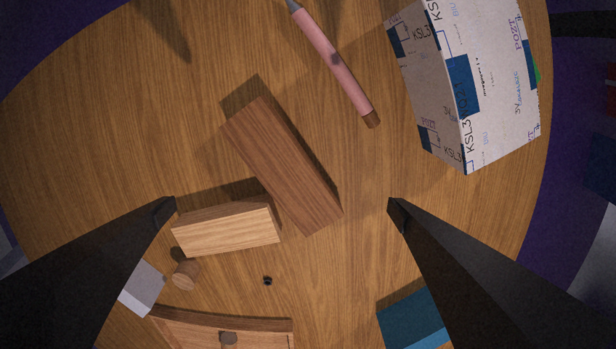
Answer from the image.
Query: depth from camera for the marker @ [334, 63]
Answer in inches. Round it.
Result: 7
Query: depth from camera for the cylinder @ [187, 273]
Answer in inches. Round it.
Result: 9
Query: depth from camera for the box @ [467, 78]
Answer in inches. Round it.
Result: 5
Query: depth from camera for the block @ [282, 166]
Answer in inches. Round it.
Result: 7
Query: depth from camera for the nut @ [268, 282]
Answer in inches. Round it.
Result: 10
Query: depth from camera for the spot at [48, 175]
Answer in inches. Round it.
Result: 8
